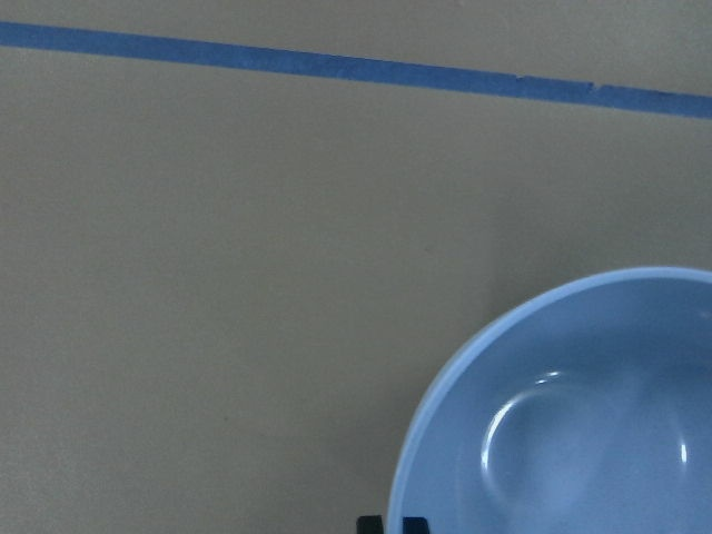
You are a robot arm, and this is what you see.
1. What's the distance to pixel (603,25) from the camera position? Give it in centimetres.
21.6 cm
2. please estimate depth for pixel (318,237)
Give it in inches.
8.3 in
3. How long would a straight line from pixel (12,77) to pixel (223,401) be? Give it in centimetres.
15.6 cm
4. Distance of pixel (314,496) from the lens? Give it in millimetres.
208 mm
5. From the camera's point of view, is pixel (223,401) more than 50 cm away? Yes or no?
no
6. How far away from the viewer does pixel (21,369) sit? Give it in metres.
0.205 m
